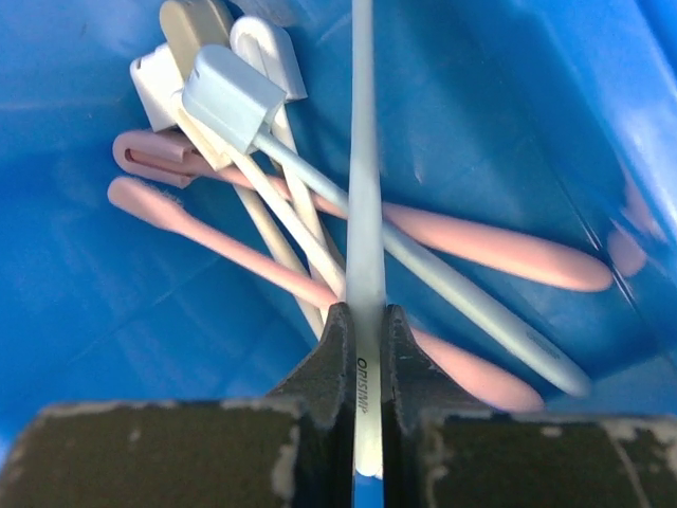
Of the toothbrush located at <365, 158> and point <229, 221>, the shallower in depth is the toothbrush located at <365, 158>.
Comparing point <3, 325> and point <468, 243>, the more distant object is point <468, 243>.
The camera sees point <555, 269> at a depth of 15.5 centimetres.
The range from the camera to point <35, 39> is 13.1 centimetres.
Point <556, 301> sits 16.7 centimetres from the camera.
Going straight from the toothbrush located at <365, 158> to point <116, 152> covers 9.2 centimetres.
